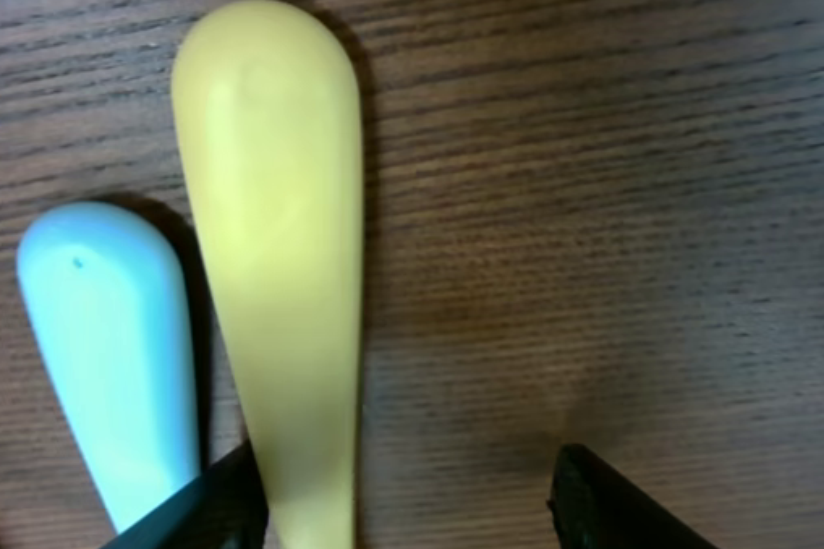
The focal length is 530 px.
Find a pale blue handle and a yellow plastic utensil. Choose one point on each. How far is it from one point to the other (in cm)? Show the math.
Pale blue handle: pixel (97, 263), depth ≈ 6.8 cm
Yellow plastic utensil: pixel (263, 78), depth ≈ 5.8 cm
Offset across the image ≈ 3.2 cm
Depth offset = 6.8 - 5.8 = 1.0 cm
Straight-line distance = √(offset across the image² + depth offset²) = √(3.2² + 1.0²) = 3.4 cm
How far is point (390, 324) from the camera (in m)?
0.084
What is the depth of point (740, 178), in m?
0.076
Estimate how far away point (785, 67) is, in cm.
6.9
